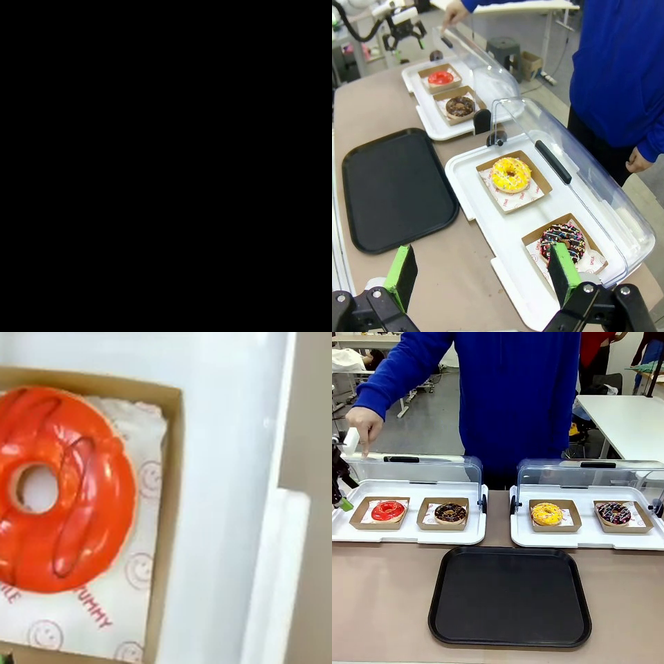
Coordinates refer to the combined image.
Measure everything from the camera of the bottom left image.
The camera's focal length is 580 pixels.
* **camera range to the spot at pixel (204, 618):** 0.27 m
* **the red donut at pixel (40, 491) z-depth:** 0.26 m
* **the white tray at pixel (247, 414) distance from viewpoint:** 0.27 m
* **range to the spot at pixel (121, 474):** 0.25 m
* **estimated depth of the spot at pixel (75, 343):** 0.28 m
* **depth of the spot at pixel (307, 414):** 0.27 m
